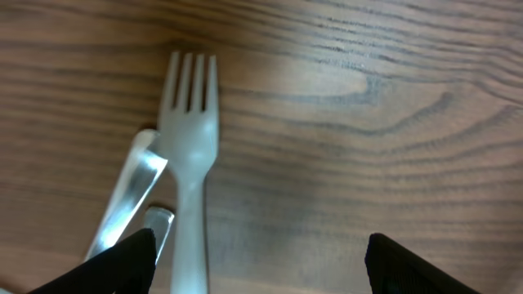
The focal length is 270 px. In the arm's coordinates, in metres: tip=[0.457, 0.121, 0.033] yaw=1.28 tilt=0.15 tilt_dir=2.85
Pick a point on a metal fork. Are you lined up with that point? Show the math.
Metal fork: at (188, 121)
Spot straight below the gripper: (260, 191)
Error right in the image ≈ -0.033 m
Error up in the image ≈ 0.036 m
Image right, in the arm's axes = (cos(yaw), sin(yaw)) = (cos(1.28), sin(1.28)) = (0.287, 0.958)
Image up, in the arm's axes = (-sin(yaw), cos(yaw)) = (-0.958, 0.287)
Move = error right × image right + error up × image up = -0.033 × (0.287, 0.958) + 0.036 × (-0.958, 0.287) = (-0.044, -0.021) m
New position = tip + move = (0.457, 0.121) + (-0.044, -0.021) = (0.413, 0.100) m
Distance to move = √((-0.044)² + (-0.021)²) = 0.049 m
Lined up (within 0.02 m)? 0.049 ≥ 0.02, so no
